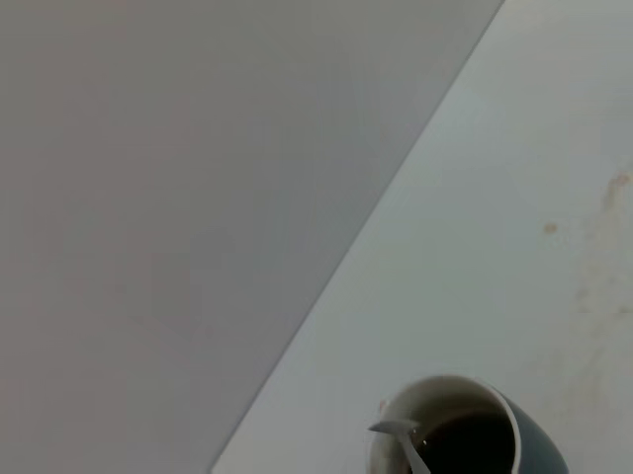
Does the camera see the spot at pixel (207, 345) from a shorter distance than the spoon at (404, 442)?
No.
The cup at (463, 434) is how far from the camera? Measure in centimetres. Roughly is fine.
36 cm.
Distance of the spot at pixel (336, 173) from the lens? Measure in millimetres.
537 mm.
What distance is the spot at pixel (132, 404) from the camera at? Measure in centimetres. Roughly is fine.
42 cm.
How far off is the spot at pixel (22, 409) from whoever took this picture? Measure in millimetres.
368 mm.
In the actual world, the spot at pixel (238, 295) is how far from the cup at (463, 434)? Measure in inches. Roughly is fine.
8 in.
